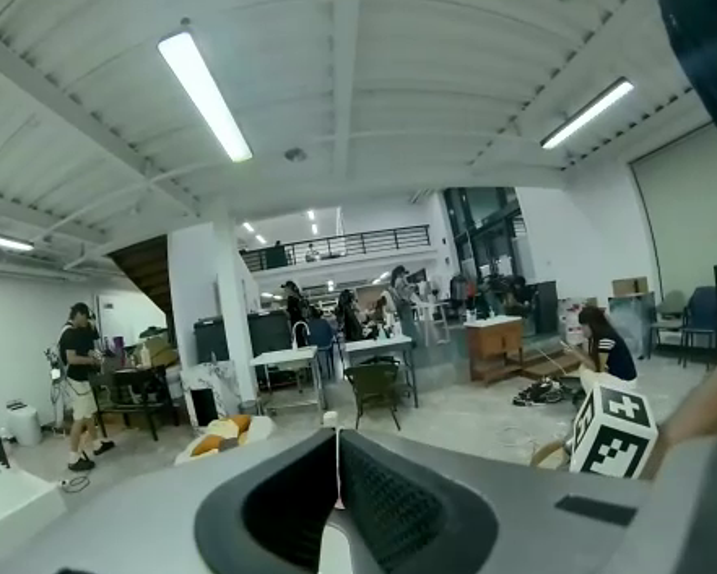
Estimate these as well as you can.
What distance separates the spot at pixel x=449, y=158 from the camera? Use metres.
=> about 3.100 m
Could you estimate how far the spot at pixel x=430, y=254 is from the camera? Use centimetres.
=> about 455.9 cm
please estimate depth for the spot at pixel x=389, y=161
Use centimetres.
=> about 299.6 cm
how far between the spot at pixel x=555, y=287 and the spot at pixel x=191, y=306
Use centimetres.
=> about 599.9 cm
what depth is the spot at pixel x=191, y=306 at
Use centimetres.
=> about 306.7 cm
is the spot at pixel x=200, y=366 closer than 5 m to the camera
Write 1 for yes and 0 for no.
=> 1
